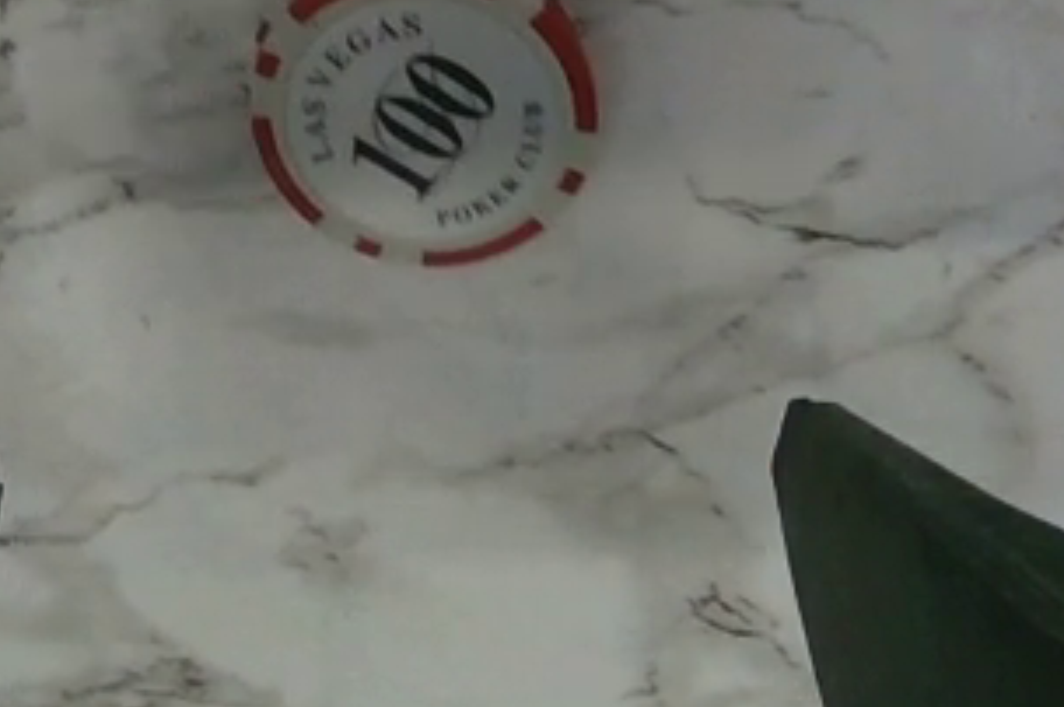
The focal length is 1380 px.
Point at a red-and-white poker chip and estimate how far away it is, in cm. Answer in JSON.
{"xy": [425, 110], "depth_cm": 15.8}
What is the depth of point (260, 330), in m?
0.19
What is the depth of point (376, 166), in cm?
16.3
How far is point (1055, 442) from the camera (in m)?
0.18
